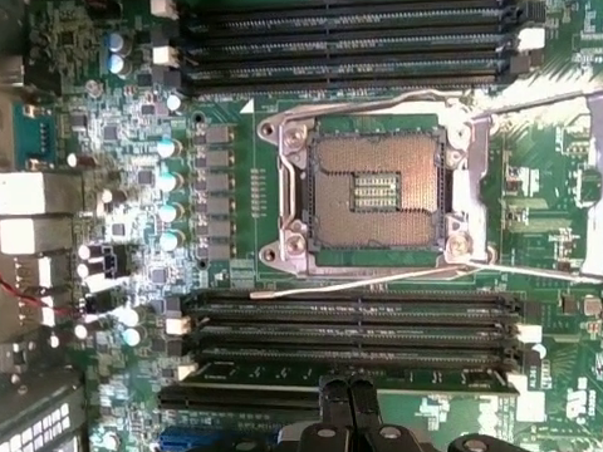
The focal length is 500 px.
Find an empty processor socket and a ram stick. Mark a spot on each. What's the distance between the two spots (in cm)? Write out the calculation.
Empty processor socket: pixel (374, 195), depth ≈ 21.4 cm
Ram stick: pixel (290, 374), depth ≈ 21.2 cm
Offset across the image ≈ 8.5 cm
Depth offset = 21.4 - 21.2 = 0.2 cm
Distance = √(offset across the image² + depth offset²) = √(8.5² + 0.2²) = 8.5 cm
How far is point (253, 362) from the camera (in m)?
0.225
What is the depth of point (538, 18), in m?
0.187
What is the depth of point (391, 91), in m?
0.210
